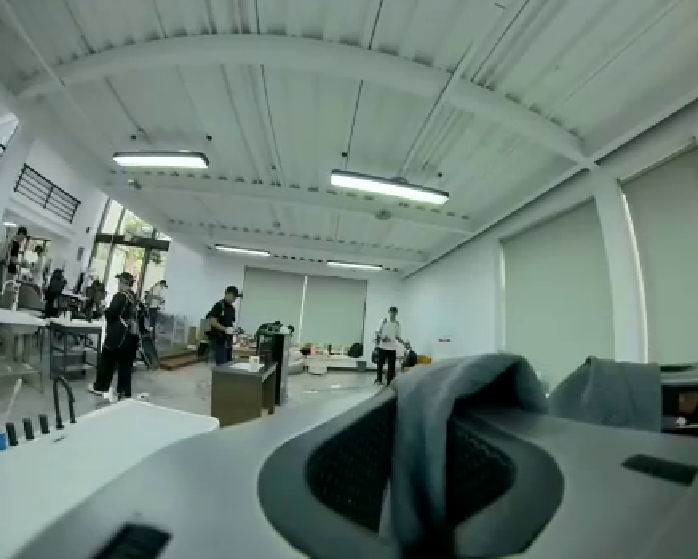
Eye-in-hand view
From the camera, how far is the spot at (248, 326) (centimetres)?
~536.5 centimetres
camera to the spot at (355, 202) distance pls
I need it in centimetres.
~309.1 centimetres
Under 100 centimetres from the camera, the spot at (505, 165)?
No
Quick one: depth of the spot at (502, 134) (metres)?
~1.605 metres
